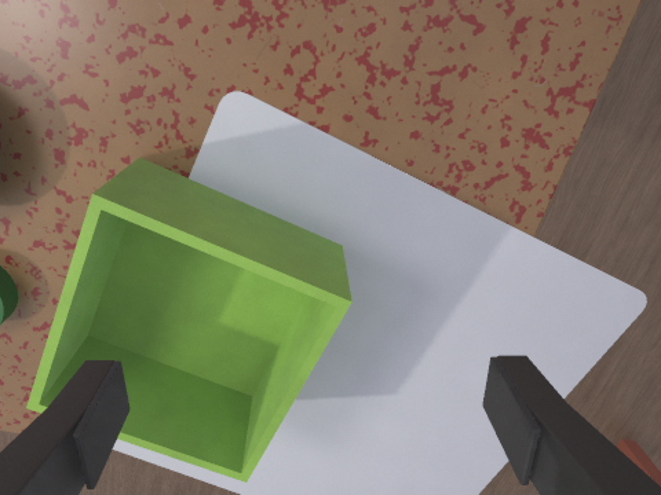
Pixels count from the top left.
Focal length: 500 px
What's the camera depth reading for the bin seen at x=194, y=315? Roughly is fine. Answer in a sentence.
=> The bin seen at x=194, y=315 sits 14 inches from the camera.
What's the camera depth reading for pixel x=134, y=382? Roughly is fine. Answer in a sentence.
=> Pixel x=134, y=382 sits 13 inches from the camera.
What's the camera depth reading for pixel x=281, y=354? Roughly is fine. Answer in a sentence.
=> Pixel x=281, y=354 sits 14 inches from the camera.
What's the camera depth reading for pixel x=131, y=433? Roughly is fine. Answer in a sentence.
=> Pixel x=131, y=433 sits 12 inches from the camera.
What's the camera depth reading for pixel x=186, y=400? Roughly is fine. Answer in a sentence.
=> Pixel x=186, y=400 sits 14 inches from the camera.
